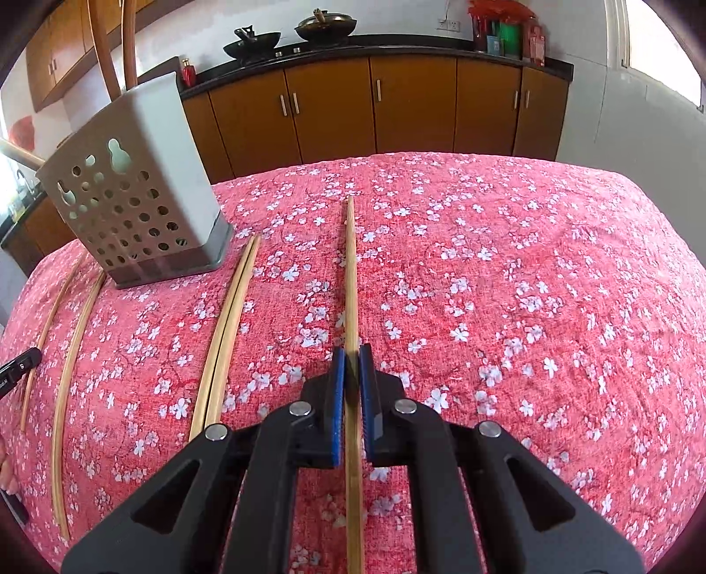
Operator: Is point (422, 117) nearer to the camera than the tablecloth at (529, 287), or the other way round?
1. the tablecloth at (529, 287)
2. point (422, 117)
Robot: 1
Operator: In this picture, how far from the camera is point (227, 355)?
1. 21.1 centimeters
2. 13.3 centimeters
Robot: 2
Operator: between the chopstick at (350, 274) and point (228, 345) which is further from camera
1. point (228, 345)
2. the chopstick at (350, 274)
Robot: 2
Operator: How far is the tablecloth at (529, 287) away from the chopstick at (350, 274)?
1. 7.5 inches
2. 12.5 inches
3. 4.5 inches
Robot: 3
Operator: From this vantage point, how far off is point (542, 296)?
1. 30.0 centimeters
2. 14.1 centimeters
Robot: 2
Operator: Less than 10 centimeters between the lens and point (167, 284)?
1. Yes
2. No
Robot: 2
